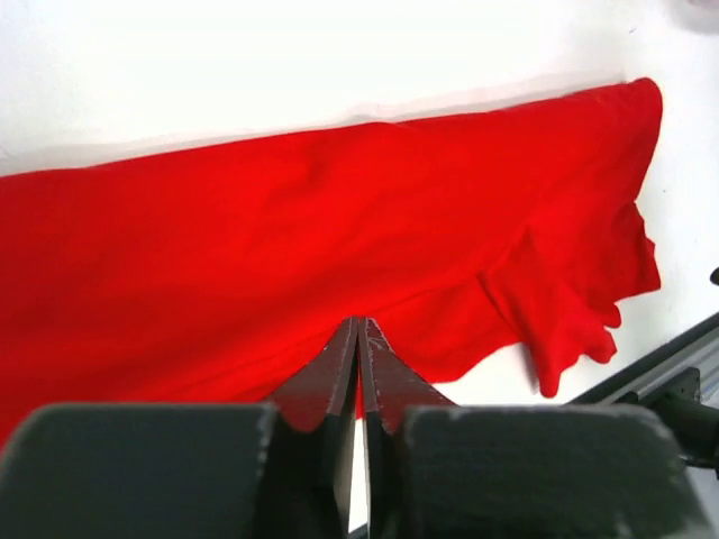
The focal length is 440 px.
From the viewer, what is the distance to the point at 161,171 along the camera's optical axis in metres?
0.208

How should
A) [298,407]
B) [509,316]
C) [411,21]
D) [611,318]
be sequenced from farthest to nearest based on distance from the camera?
1. [611,318]
2. [509,316]
3. [411,21]
4. [298,407]

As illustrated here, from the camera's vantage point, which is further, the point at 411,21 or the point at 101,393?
the point at 411,21

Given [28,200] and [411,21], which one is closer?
[28,200]

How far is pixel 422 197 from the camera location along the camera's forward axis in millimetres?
289

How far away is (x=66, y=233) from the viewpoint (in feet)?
0.620

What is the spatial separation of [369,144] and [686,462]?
482 millimetres

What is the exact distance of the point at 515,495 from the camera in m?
0.029

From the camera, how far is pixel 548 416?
0.106 ft

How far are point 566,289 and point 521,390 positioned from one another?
0.096m

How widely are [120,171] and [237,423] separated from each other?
0.670 feet

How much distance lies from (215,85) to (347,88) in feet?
0.261

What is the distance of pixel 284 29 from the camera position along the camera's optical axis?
241 millimetres

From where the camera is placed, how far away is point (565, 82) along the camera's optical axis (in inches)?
14.72

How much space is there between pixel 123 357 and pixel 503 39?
33.2 centimetres

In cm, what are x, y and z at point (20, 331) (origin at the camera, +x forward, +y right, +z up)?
(18.3, -14.3, -2.3)

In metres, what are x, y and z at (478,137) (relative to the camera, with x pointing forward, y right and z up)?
(0.310, 0.082, 0.098)

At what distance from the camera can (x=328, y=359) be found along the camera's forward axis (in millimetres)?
104

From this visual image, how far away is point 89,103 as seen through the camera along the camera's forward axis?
0.645 ft

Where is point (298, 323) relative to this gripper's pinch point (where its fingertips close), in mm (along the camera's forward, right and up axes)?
(102, -35, -10)

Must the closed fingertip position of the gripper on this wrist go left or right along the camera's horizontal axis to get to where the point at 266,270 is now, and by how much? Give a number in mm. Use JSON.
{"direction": "left", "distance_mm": 50}

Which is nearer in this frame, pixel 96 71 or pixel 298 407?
pixel 298 407

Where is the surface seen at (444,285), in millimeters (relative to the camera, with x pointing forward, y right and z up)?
(304, 57, -6)

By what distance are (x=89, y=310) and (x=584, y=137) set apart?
0.378 m

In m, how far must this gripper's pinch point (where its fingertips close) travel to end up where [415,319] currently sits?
0.153

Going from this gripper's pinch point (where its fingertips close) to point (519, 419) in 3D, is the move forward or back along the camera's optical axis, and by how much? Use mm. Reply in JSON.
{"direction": "back", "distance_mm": 117}

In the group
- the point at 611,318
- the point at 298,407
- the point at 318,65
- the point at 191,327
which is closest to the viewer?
the point at 298,407
